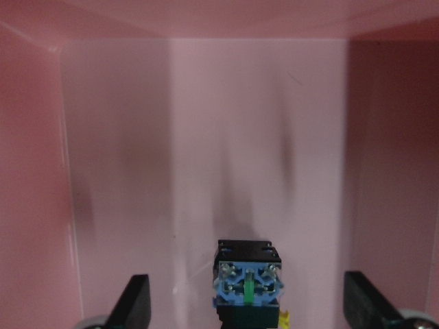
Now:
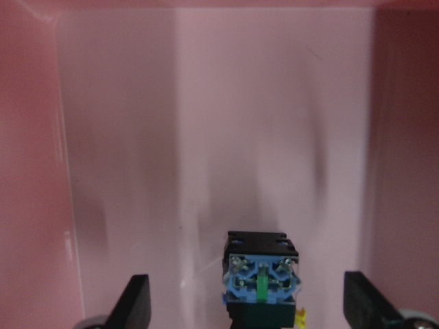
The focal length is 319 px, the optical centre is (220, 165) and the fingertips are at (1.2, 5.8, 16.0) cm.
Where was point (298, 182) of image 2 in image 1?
[281, 195]
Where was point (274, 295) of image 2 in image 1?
[260, 298]
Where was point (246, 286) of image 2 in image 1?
[234, 290]
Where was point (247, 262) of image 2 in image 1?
[235, 268]
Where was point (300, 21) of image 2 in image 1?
[281, 50]
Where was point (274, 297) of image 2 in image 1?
[260, 300]
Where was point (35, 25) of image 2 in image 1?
[40, 51]
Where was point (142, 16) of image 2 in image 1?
[140, 45]
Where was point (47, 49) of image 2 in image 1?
[52, 73]
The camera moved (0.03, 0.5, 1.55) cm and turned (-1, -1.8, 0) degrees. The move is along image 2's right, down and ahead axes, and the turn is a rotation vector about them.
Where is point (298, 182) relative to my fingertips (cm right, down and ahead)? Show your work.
In image 1: (281, 195)
Lens distortion: small
Without the rotation = (281, 195) rotated by (1, 1.8, 0) degrees = (291, 190)
Shift in y = 190 − 182 = 8 px, too small to triangulate
Estimated depth ≈ 16.9 cm
Right of the camera = (x − centre x) × depth ÷ focal length = (298 − 220) × 16.9 ÷ 319 = 4.1 cm
Down from the camera = (y − centre y) × depth ÷ focal length = (182 − 165) × 16.9 ÷ 319 = 0.9 cm
Offset = (right, down, depth) − fingertips = (4.1, 0.9, 16.9) − (1.2, 5.8, 16.0) = (2.9, -4.9, 0.9) cm
Would the fingertips close on that exact spot? no
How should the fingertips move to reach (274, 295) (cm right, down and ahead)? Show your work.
In image 1: (260, 298)
Lens distortion: small
Without the rotation = (260, 298) rotated by (1, 1.8, 0) degrees = (270, 292)
Shift in x = 270 − 274 = -4 px, too small to triangulate
Estimated depth ≈ 14.9 cm
Right of the camera = (x − centre x) × depth ÷ focal length = (274 − 220) × 14.9 ÷ 319 = 2.5 cm
Down from the camera = (y − centre y) × depth ÷ focal length = (295 − 165) × 14.9 ÷ 319 = 6.1 cm
Offset = (right, down, depth) − fingertips = (2.5, 6.1, 14.9) − (1.2, 5.8, 16.0) = (1.3, 0.3, -1.1) cm
Would the fingertips close on that exact spot? yes
